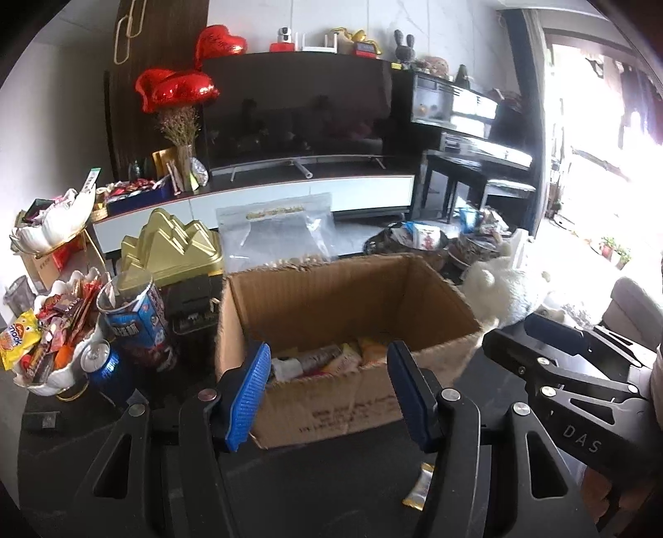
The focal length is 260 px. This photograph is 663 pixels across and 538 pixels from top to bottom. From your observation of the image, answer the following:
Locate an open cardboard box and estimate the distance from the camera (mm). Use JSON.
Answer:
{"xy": [332, 297], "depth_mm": 323}

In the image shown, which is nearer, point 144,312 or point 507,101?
point 144,312

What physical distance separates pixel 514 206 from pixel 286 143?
1960mm

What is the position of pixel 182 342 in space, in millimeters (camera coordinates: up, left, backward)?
(-89, 213, -323)

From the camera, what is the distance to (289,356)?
35.1cm

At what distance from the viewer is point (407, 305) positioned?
0.349 m

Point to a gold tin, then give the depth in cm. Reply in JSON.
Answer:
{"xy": [174, 247], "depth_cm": 36.0}

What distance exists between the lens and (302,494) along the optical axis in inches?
8.13

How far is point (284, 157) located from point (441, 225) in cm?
124.8

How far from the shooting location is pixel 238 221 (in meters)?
0.405

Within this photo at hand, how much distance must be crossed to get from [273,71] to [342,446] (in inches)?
64.97

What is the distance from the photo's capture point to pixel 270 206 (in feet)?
1.345

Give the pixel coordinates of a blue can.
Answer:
(104, 368)

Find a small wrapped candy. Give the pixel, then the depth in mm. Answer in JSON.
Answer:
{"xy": [421, 484], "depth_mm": 203}

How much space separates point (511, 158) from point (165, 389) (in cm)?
229.0

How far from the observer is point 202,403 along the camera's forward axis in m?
0.070

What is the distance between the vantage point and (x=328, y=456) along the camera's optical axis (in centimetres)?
24.7

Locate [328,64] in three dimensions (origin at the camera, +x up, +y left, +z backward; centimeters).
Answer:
(130.1, -0.2, -111.6)

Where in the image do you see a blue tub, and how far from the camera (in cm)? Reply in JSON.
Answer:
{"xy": [132, 319], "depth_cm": 25.1}

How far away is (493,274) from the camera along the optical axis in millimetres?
391

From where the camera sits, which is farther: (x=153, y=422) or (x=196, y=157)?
(x=196, y=157)

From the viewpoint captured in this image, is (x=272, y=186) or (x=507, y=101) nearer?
(x=272, y=186)
